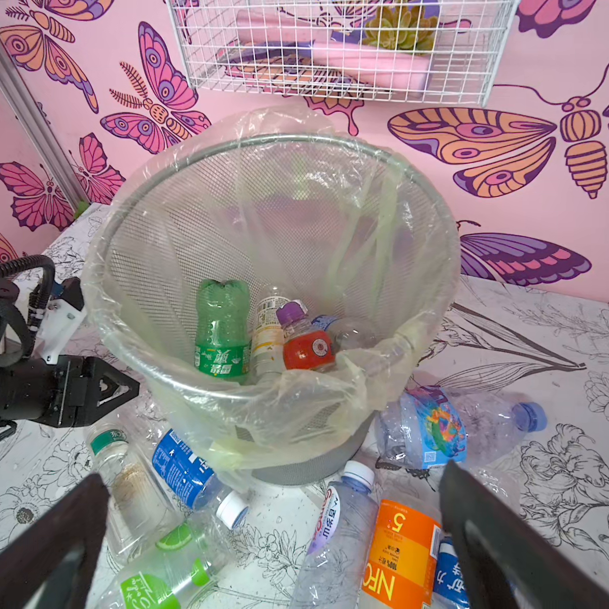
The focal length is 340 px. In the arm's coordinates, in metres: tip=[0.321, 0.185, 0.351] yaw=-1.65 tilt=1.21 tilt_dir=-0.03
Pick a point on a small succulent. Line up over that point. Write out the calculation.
Small succulent: pixel (399, 28)
Spot straight below the gripper: (316, 599)
Error right in the image: about 0.103 m
Error up in the image: about 0.319 m
Image right, in the arm's axes = (cos(yaw), sin(yaw)) = (cos(-1.65), sin(-1.65)) = (-0.079, -0.997)
Image up, in the arm's axes = (-sin(yaw), cos(yaw)) = (0.997, -0.079)
Move = error right * image right + error up * image up = 0.103 * (-0.079, -0.997) + 0.319 * (0.997, -0.079) = (0.310, -0.128) m
Goal = tip + move = (0.321, 0.185) + (0.310, -0.128) = (0.631, 0.057) m
Length of the move = sqrt(0.310^2 + (-0.128)^2) = 0.335 m
Already lined up (within 0.02 m)? 0.335 >= 0.02, so no
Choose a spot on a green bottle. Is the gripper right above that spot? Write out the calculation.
Green bottle: pixel (220, 299)
Spot straight below the gripper: (316, 599)
Error right in the image: about -0.083 m
Error up in the image: about 0.224 m
Image right, in the arm's axes = (cos(yaw), sin(yaw)) = (cos(-1.65), sin(-1.65)) = (-0.079, -0.997)
Image up, in the arm's axes = (-sin(yaw), cos(yaw)) = (0.997, -0.079)
Move = error right * image right + error up * image up = -0.083 * (-0.079, -0.997) + 0.224 * (0.997, -0.079) = (0.230, 0.065) m
Goal = tip + move = (0.321, 0.185) + (0.230, 0.065) = (0.551, 0.250) m
Length of the move = sqrt(0.230^2 + 0.065^2) = 0.239 m
Lined up (within 0.02 m)? 0.239 >= 0.02, so no
